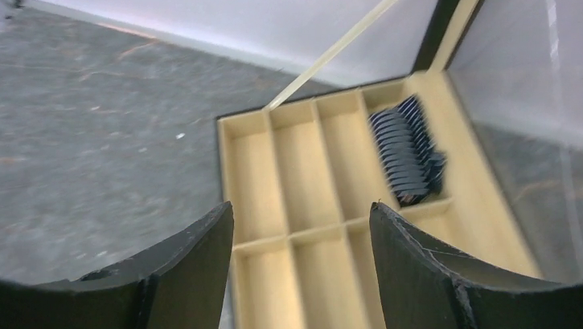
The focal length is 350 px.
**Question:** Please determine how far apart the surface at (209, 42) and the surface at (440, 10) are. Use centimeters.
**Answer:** That's roughly 36 centimeters.

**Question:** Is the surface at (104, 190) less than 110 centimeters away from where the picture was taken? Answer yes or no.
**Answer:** Yes

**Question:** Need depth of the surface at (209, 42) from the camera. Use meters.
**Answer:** 0.56 meters, roughly.

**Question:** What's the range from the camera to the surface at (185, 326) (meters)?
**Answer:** 0.09 meters from the camera.

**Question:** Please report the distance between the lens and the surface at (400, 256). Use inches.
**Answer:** Depth: 4 inches.

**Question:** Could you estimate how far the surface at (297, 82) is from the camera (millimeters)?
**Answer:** Approximately 393 millimeters.

